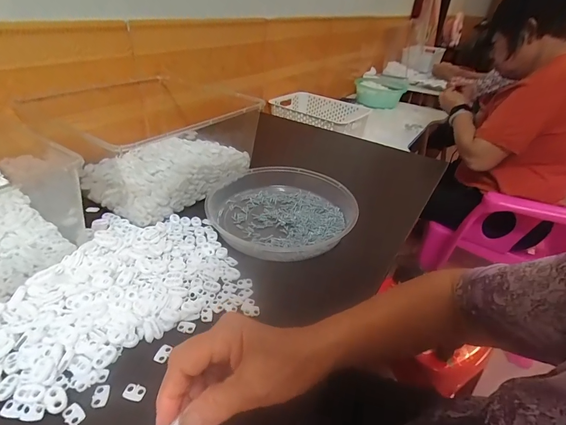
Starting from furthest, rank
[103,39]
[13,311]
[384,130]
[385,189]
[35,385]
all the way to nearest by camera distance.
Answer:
[384,130] → [385,189] → [103,39] → [13,311] → [35,385]

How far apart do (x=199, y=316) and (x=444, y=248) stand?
96.1cm

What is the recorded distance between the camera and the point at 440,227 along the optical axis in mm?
1088

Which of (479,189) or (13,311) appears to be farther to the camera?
(479,189)

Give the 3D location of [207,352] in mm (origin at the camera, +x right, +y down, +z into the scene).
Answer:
(-52, 96, 219)

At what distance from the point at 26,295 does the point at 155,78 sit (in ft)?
1.79

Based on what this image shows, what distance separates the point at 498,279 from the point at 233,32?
0.99 meters

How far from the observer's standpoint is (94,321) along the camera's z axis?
321 mm

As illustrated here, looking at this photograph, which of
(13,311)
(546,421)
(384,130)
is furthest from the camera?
(384,130)

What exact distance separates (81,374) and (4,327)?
0.329 ft

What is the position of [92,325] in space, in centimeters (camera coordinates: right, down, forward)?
(-19.0, 11.2, 31.8)

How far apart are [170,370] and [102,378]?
12.9 centimetres

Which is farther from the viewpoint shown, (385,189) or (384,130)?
(384,130)

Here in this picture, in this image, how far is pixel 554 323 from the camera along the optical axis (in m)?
0.23

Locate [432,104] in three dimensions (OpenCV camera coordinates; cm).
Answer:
(75.9, -54.7, 162.6)

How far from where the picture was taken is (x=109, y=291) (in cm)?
35.9

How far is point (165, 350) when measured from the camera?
0.32 meters

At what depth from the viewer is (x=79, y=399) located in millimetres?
281

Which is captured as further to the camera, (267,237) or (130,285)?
(267,237)

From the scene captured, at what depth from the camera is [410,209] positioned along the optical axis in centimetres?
97.9

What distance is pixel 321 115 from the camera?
1.24 m

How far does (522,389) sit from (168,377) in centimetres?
26.9

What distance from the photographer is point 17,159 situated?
0.52m
